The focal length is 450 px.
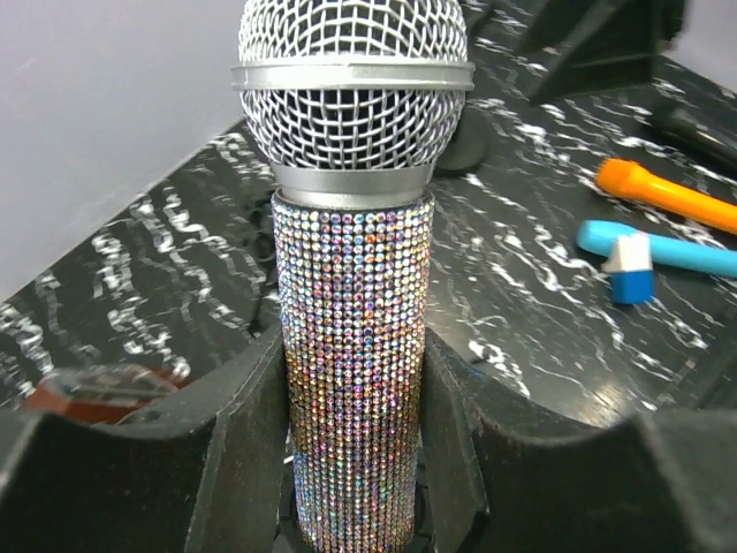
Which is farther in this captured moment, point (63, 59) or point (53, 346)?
point (53, 346)

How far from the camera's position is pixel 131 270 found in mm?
640

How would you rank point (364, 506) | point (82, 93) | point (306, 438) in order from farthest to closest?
point (82, 93)
point (364, 506)
point (306, 438)

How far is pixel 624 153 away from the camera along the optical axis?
651 millimetres

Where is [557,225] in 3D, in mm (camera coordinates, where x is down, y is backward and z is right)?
(-75, -617, 272)

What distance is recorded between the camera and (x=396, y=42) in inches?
3.40

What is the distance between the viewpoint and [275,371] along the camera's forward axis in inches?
4.28

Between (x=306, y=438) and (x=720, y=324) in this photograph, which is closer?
(x=306, y=438)

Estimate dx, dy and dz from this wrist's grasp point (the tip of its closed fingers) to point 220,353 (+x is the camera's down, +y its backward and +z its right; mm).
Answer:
(76, -435, -179)

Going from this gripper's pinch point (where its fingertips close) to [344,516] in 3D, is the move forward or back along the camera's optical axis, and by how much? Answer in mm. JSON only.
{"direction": "back", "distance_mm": 25}

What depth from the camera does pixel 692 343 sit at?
1.785 ft

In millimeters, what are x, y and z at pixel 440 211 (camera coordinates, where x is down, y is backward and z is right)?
(-97, -638, 114)

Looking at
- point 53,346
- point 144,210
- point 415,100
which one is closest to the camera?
point 415,100

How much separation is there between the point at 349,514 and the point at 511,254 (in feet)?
1.75

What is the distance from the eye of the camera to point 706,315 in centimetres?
55.6

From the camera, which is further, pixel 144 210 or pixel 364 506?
pixel 144 210

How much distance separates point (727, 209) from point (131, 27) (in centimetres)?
77.3

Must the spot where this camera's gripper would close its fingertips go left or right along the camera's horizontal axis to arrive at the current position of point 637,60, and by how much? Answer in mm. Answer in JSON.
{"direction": "right", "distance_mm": 184}

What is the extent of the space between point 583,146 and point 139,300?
0.67 metres

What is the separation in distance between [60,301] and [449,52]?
699mm

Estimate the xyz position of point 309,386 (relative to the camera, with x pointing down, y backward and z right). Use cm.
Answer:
(2.2, -9.2, -1.0)

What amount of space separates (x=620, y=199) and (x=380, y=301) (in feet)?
2.10

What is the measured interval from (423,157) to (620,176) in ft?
1.97

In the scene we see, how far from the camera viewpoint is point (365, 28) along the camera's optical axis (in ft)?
0.28

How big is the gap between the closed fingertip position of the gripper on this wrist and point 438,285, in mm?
460

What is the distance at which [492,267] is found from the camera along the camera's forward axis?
0.60 m

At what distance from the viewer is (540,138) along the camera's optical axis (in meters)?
0.67
